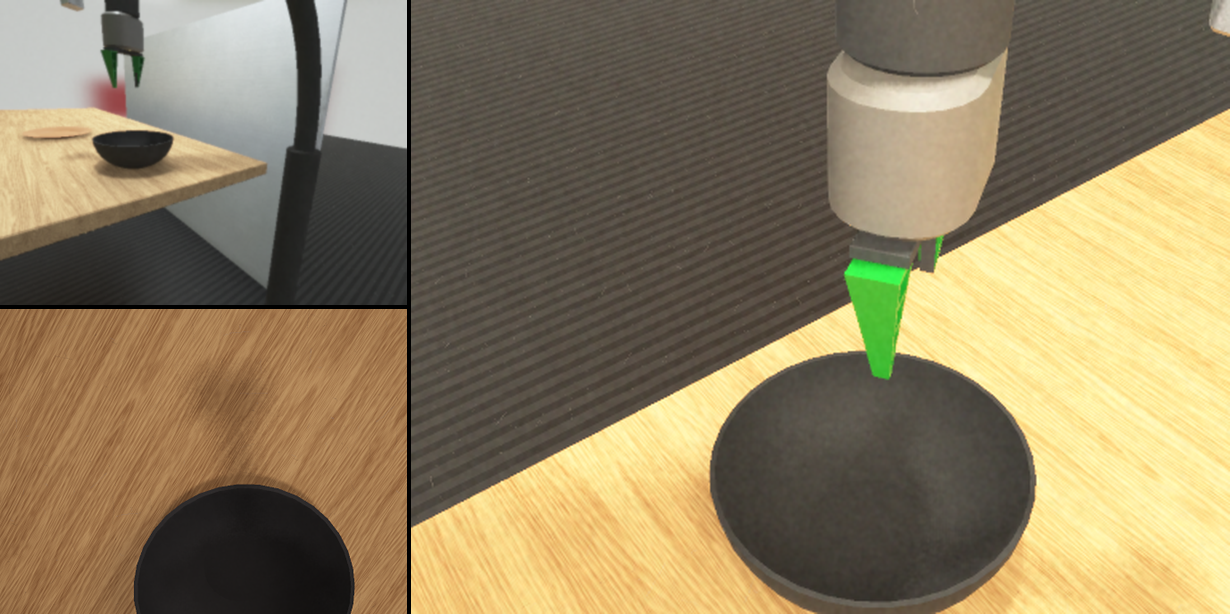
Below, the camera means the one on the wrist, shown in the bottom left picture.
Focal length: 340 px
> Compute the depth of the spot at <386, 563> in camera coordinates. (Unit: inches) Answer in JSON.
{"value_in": 12.2}
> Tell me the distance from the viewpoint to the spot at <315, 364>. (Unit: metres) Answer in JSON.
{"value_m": 0.303}
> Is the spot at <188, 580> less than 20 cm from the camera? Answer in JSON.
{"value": false}
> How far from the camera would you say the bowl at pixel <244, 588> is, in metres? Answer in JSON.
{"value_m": 0.313}
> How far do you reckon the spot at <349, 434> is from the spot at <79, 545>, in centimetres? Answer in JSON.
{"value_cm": 26.9}
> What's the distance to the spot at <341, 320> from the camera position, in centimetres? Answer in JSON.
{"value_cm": 30.0}
